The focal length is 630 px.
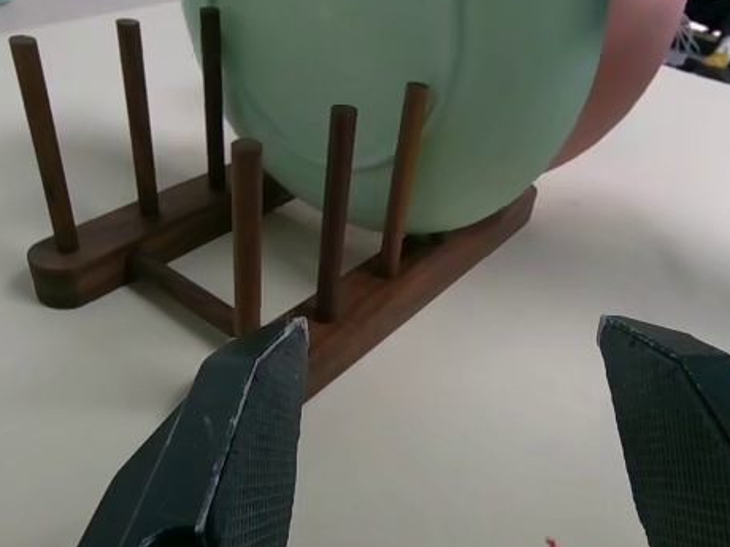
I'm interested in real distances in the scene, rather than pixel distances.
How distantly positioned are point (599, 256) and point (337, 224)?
0.170m

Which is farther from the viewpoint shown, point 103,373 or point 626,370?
point 103,373

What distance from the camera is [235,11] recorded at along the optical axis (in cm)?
25.4

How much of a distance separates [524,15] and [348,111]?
0.063 meters

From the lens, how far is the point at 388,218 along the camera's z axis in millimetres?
239

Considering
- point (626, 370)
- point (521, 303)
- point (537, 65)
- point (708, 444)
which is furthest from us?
point (521, 303)

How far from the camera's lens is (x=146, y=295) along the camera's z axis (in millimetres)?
253

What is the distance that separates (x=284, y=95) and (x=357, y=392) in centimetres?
12.3

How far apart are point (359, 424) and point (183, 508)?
6.14 inches

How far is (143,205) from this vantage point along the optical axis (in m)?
0.268

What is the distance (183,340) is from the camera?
23.6 centimetres

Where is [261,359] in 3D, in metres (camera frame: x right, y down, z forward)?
(-0.013, 0.011, 0.082)

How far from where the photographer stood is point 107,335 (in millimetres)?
234

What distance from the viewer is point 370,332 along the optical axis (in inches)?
9.39

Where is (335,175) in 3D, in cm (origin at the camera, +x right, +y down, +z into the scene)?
(-0.9, -3.1, 19.7)

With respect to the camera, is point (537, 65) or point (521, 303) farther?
point (521, 303)

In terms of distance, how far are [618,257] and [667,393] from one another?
258 mm

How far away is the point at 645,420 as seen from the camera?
0.282 ft

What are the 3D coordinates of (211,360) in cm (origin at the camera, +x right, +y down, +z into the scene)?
(-2.0, 1.1, 8.3)

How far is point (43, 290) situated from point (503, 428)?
6.98 inches

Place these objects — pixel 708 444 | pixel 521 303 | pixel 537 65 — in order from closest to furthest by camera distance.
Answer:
pixel 708 444 < pixel 537 65 < pixel 521 303

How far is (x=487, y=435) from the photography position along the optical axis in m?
0.214
